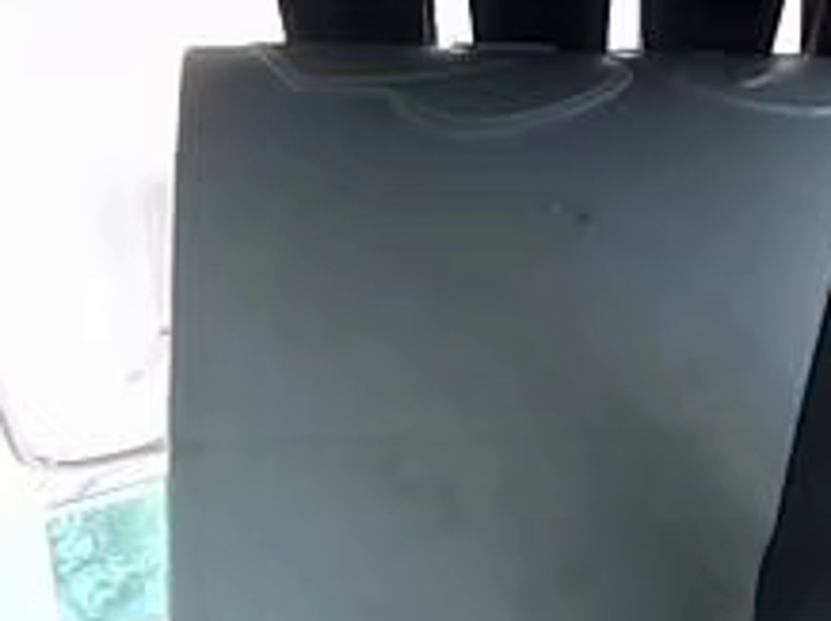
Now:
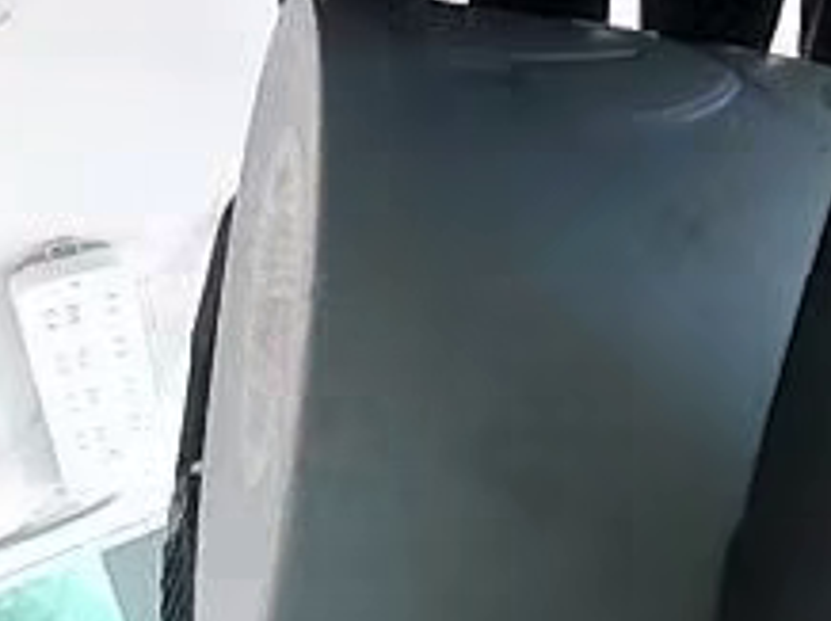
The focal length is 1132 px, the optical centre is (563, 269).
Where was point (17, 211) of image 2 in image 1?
hidden
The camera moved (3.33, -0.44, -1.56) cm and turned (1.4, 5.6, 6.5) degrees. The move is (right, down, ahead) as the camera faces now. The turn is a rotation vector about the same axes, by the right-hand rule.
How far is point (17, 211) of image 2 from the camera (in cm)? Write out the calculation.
Match in image 1: hidden, so can't triangulate
Depth ~ 68.8 cm
